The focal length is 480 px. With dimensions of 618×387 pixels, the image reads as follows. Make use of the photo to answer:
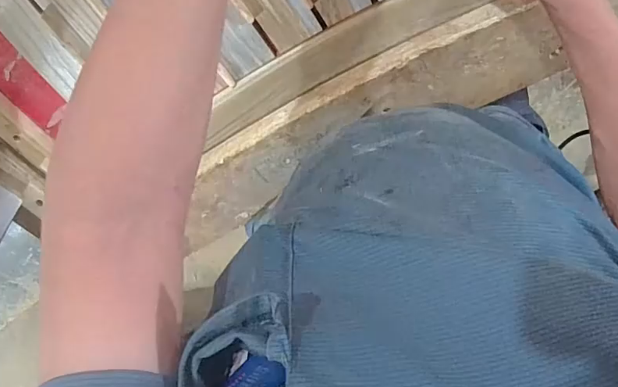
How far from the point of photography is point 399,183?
26.5 centimetres

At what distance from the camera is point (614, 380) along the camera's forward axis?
0.149m

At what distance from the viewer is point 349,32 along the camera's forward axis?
0.423 m

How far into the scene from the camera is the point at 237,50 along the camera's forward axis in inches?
17.20

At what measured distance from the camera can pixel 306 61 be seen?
44.1 cm

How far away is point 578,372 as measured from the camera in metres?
0.158

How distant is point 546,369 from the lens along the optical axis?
0.537ft

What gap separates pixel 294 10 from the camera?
411 mm
